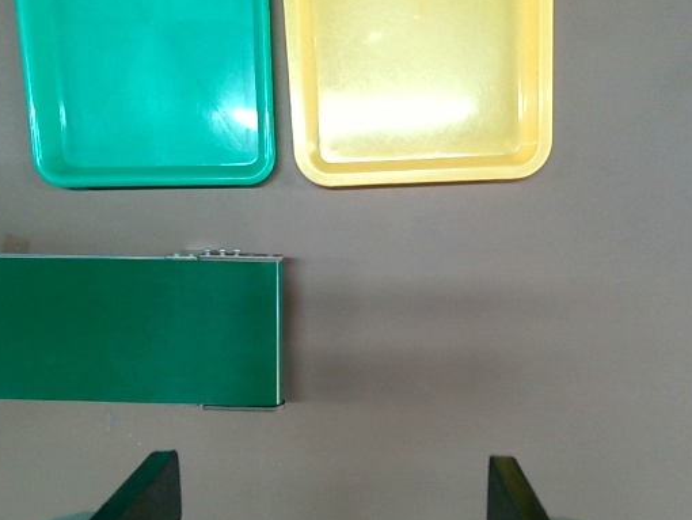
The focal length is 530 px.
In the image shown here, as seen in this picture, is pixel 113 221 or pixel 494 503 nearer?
pixel 494 503

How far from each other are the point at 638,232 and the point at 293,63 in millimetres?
412

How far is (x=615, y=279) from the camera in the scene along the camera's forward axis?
567 millimetres

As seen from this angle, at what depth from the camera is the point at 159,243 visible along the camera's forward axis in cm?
59.1

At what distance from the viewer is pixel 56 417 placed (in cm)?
62.4

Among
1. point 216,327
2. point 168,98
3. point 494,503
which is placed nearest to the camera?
point 494,503

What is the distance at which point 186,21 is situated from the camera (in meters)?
0.56

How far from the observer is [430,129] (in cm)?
56.2

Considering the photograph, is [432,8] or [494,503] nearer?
[494,503]

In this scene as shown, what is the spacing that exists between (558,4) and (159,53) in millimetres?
418

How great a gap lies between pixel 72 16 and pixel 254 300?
1.160 feet

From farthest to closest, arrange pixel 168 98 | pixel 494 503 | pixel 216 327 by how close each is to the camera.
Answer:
pixel 168 98 > pixel 216 327 > pixel 494 503

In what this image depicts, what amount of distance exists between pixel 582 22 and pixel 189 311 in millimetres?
500

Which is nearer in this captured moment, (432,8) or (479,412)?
(432,8)

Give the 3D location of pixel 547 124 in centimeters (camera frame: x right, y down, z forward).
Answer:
(20.8, -14.0, 53.4)

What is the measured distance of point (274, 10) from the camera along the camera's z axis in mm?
552

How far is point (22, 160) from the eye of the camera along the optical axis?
587mm

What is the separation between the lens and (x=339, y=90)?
0.56m

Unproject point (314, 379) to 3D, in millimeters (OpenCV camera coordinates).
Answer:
(-36, 137, 600)

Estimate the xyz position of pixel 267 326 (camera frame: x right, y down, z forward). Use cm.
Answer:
(-7.8, 6.7, 53.2)

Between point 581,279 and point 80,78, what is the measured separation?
22.95 inches

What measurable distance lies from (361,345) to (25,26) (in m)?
0.48

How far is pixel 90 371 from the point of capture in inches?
21.31
